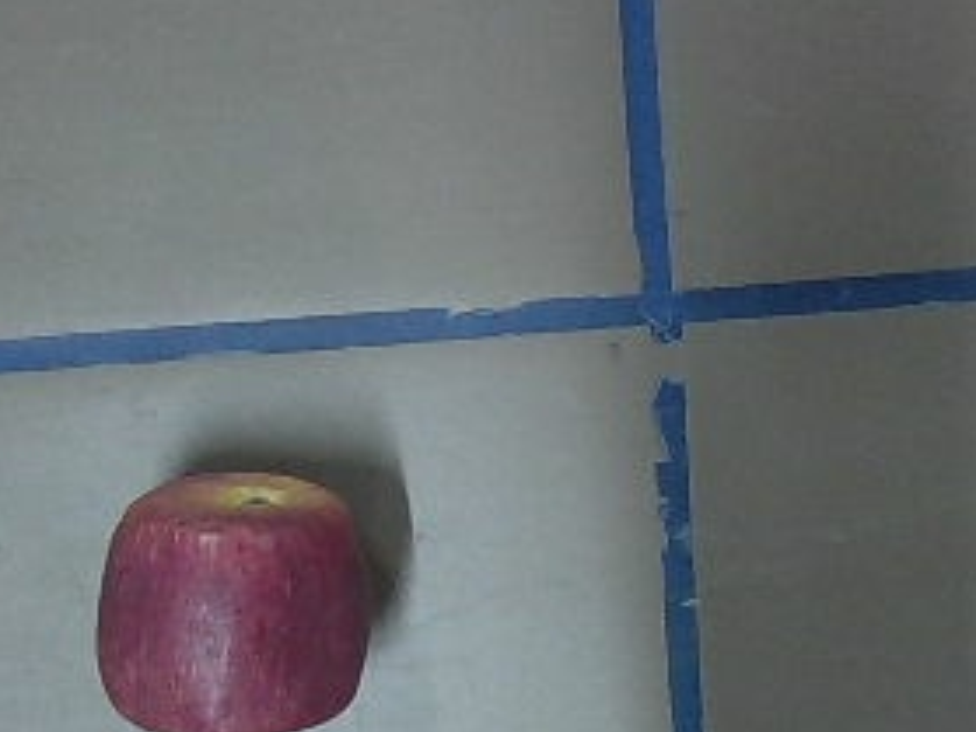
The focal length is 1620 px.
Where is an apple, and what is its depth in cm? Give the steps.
Pixel: (236, 600)
Edge pixels: (99, 607), (372, 607)
Size in pixels = 372 - 99 = 273 px
Actual size: about 7.5 cm
Distance = focal length * actual size / size in pixels = 1620 * 7.5 / 273 = 44.5 cm
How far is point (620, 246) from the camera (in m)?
0.472
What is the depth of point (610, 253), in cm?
47.2
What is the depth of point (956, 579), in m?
0.492
